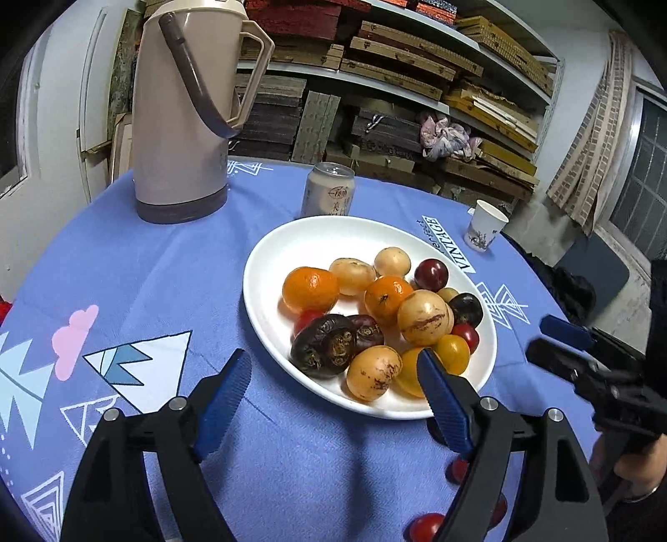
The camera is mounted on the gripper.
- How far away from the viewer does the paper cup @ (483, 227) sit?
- 41.0 cm
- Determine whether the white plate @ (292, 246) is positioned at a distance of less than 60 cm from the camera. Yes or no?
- Yes
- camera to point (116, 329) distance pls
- 16.7 cm
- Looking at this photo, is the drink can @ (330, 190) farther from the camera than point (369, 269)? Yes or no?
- Yes
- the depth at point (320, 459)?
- 14.4 cm
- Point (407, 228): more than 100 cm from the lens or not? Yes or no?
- No
